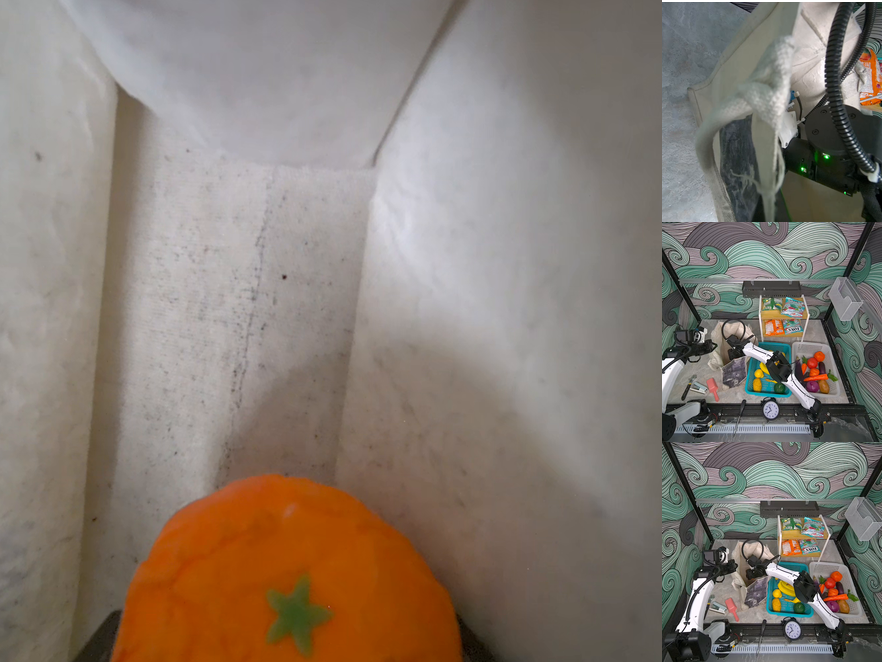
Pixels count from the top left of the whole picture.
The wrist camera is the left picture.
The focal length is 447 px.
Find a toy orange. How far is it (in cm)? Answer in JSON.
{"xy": [287, 650], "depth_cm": 7.1}
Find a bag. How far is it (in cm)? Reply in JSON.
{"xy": [233, 299], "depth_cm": 12.0}
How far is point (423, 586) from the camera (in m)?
0.079
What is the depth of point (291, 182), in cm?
11.3
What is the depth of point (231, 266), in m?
0.120
